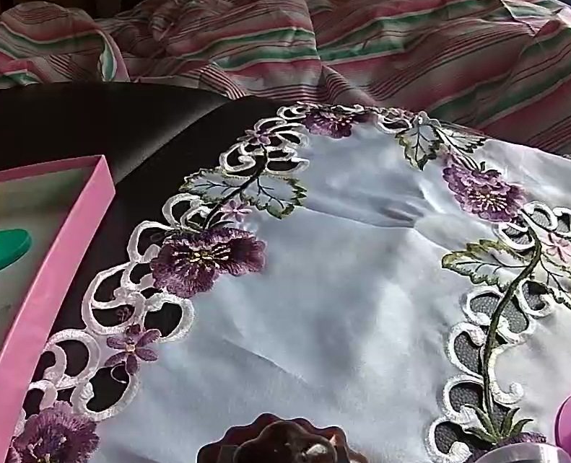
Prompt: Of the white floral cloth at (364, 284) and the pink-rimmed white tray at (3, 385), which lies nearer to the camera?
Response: pink-rimmed white tray

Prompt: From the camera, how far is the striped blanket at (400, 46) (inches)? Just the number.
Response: 22

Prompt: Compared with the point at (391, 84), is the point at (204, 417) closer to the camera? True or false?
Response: true

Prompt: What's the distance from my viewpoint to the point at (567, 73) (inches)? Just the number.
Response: 16

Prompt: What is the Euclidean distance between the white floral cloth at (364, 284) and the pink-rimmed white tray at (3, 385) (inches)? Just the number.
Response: 7

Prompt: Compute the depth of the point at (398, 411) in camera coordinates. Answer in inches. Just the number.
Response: 7

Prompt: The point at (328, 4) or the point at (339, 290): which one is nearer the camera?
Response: point at (339, 290)

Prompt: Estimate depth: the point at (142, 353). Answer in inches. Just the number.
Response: 7

